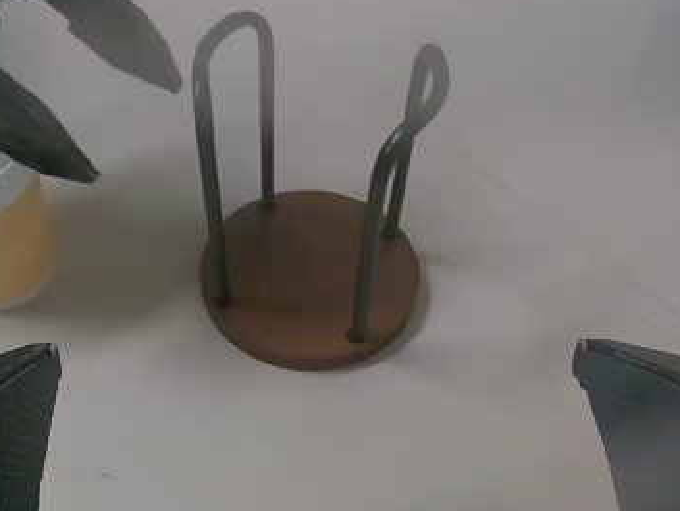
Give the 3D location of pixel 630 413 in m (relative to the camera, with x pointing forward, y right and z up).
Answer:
(0.093, 0.034, -0.019)

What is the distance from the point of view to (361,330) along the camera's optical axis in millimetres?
338

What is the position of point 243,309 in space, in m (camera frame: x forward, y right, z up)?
(0.342, -0.044, -0.025)

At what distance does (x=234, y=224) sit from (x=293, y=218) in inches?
1.17

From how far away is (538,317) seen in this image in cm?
36.1

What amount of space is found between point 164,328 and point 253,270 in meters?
0.05

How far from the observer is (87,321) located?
335mm

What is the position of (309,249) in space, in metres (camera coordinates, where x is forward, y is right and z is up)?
(0.367, -0.015, 0.003)

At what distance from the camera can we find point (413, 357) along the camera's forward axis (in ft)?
1.12

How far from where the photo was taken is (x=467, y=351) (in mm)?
345

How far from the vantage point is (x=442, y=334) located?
35.0 cm

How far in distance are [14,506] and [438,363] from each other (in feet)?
0.90

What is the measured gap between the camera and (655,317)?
0.37 m

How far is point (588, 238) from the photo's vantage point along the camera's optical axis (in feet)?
1.30

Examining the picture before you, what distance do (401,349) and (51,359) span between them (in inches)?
10.15

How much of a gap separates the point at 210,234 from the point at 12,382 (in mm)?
274

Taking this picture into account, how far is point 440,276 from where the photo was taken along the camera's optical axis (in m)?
0.37
